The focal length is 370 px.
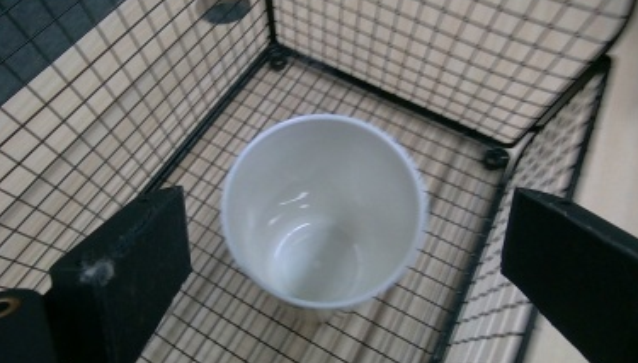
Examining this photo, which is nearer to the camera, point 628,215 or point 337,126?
point 337,126

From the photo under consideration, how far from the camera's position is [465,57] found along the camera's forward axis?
0.31 metres

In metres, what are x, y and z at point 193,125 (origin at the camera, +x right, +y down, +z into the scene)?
(-0.094, -0.042, 0.273)

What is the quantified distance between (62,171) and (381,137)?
23.5cm

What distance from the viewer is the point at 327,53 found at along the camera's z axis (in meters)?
0.31

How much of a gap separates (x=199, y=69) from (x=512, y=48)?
265 millimetres

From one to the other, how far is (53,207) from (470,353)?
0.918 feet

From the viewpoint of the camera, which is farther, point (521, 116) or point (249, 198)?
point (521, 116)

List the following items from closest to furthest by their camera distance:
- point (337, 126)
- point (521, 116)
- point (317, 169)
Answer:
1. point (337, 126)
2. point (317, 169)
3. point (521, 116)

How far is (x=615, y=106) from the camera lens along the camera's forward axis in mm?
291

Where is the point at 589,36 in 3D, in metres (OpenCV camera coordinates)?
(0.237, -0.127, 0.324)

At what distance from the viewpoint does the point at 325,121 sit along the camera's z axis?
0.15m

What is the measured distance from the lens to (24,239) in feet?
0.77

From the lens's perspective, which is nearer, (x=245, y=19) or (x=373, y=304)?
(x=373, y=304)

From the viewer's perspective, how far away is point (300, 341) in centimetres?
20.9

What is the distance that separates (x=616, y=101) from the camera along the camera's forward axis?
0.29 m

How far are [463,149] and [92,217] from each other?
261 mm

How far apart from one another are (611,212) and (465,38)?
175 mm

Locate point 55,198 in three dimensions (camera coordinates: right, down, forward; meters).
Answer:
(-0.181, 0.012, 0.246)

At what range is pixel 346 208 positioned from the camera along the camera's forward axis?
0.22 m

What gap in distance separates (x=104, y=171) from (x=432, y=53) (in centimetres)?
27.3

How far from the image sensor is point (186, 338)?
0.686ft

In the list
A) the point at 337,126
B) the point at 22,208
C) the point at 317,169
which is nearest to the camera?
the point at 337,126
